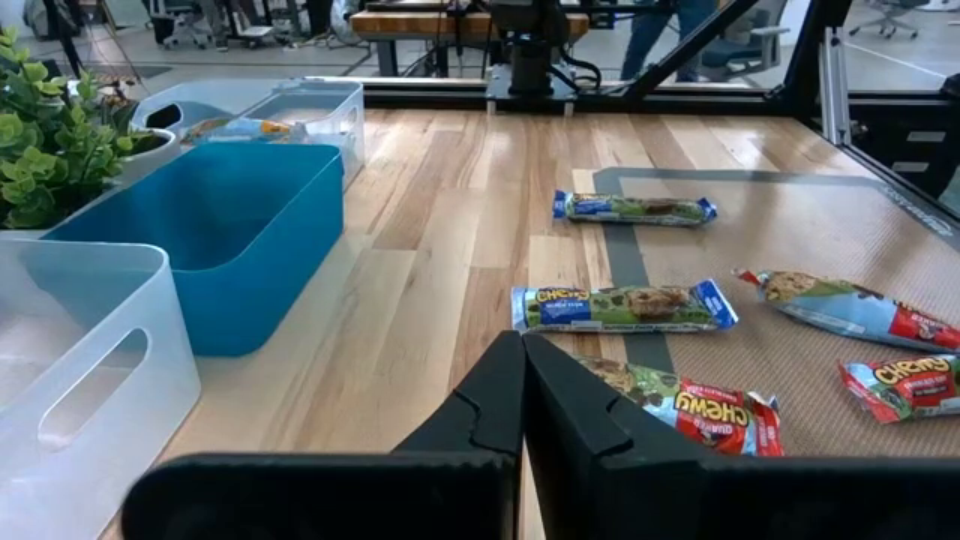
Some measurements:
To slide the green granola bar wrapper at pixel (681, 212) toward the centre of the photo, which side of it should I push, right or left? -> Right
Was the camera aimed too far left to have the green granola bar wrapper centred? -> Yes
